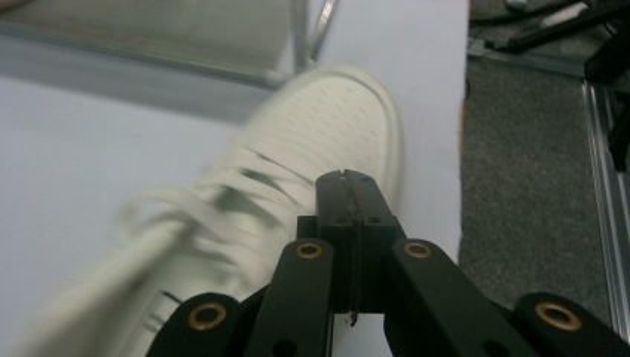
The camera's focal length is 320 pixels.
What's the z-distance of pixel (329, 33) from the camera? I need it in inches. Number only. 10.9
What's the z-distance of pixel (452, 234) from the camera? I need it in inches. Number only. 7.9
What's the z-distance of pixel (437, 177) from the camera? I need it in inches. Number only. 8.6
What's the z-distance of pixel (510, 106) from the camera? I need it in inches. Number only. 40.7
